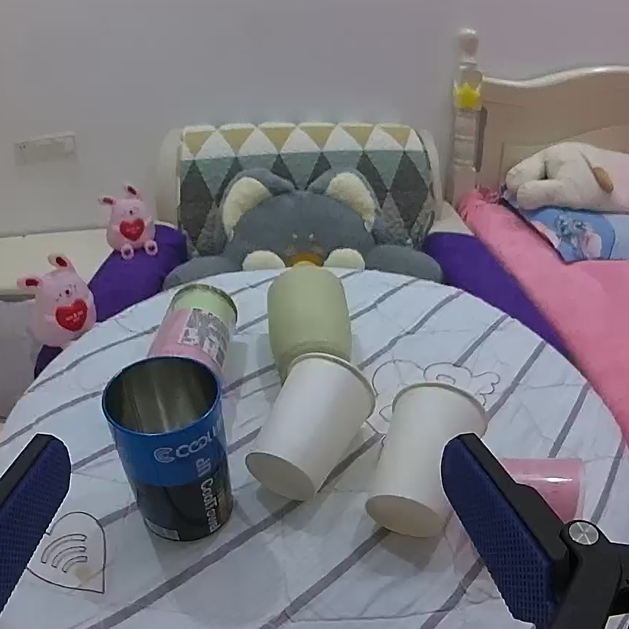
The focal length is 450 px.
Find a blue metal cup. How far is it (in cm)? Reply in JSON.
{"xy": [175, 455], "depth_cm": 21.8}
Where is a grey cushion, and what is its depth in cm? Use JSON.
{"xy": [300, 230], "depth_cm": 98.8}
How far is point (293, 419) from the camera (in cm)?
28.4
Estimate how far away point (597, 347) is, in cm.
61.4
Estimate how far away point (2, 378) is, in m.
0.920
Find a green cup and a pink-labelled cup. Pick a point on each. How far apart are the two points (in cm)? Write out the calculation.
Green cup: pixel (309, 320), depth ≈ 37.7 cm
Pink-labelled cup: pixel (193, 330), depth ≈ 36.4 cm
Offset in the image plane ≈ 9.6 cm
Depth offset = 37.7 − 36.4 = 1.3 cm
Distance = √(offset in the image plane² + depth offset²) = √(9.6² + 1.3²) = 9.7 cm
